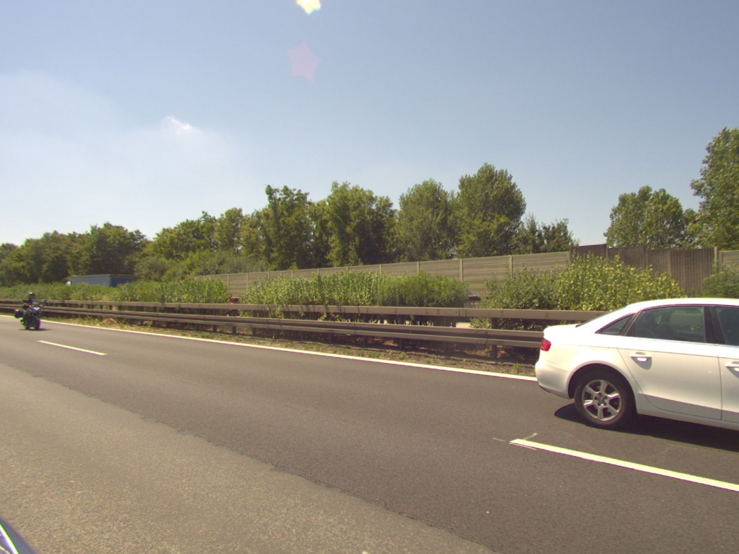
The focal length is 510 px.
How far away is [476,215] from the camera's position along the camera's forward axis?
160 feet

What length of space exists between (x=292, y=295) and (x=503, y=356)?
33.2 ft

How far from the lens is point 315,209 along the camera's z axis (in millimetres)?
64064

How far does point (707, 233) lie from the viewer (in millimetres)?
31243

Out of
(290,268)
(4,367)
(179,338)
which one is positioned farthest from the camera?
(290,268)

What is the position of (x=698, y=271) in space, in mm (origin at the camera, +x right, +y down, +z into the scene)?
(16398, -285, 24097)

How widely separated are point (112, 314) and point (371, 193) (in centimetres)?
2789

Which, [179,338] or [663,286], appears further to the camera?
[179,338]

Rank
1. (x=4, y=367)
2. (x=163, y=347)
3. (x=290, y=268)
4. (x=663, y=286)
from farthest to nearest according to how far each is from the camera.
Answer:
(x=290, y=268)
(x=163, y=347)
(x=4, y=367)
(x=663, y=286)

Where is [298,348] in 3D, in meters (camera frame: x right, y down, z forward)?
(-1.94, 1.93, 14.21)

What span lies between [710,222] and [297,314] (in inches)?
1130

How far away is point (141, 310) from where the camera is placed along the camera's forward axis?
2529cm

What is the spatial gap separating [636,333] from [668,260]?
2339 cm

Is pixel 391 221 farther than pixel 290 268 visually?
No

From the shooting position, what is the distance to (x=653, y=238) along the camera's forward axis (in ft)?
127

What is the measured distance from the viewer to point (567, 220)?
5452 cm

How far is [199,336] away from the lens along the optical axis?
18440mm

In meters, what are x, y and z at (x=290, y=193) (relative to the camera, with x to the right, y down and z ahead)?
(-9.50, -9.97, 62.77)

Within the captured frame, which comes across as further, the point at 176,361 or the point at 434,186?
the point at 434,186

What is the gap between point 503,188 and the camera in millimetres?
47550

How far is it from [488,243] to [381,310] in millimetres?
30116

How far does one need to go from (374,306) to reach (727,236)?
2723 cm

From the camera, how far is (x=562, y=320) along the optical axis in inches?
238
